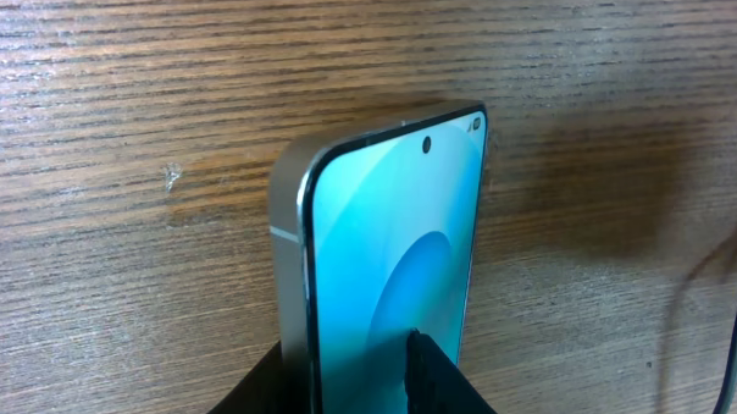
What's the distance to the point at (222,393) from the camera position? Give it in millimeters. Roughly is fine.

~122 mm.

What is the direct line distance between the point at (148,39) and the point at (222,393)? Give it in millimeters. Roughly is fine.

~102 mm.

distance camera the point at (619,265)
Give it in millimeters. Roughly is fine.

~142 mm.

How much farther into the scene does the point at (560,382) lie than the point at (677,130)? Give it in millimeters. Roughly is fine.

~34 mm.

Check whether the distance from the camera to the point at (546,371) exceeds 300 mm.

No.

